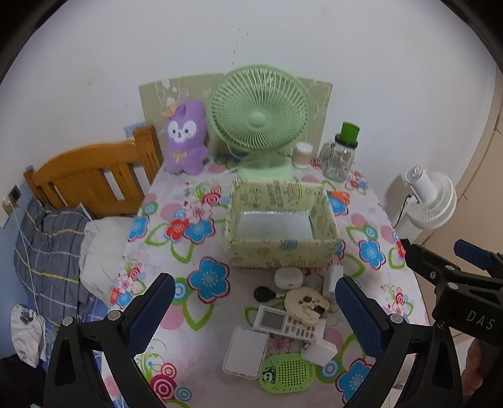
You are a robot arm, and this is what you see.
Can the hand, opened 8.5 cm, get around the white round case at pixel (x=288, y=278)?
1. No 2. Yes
2
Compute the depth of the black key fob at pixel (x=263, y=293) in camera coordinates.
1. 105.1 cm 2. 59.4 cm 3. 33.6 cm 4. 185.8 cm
3
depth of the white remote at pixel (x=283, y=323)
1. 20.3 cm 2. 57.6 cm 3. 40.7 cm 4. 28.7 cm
4
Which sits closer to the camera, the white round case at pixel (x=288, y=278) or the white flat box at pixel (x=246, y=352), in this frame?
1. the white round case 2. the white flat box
2
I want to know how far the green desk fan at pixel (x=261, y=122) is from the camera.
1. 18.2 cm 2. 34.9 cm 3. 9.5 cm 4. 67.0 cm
2
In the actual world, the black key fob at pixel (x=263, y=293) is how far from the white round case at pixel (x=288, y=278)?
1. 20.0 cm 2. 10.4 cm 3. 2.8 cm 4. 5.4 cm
4
